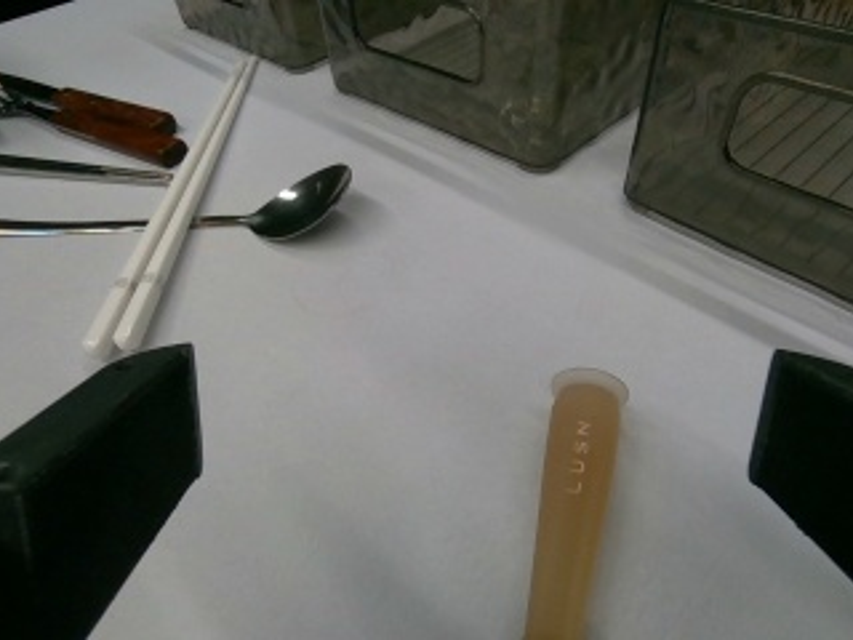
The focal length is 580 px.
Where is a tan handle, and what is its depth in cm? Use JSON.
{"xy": [590, 393], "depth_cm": 15.4}
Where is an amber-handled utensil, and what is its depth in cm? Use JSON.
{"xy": [155, 148], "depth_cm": 28.5}
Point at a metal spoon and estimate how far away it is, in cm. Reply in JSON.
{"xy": [297, 209], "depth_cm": 23.0}
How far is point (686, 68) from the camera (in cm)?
18.1
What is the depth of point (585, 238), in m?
0.217
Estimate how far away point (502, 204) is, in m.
0.238
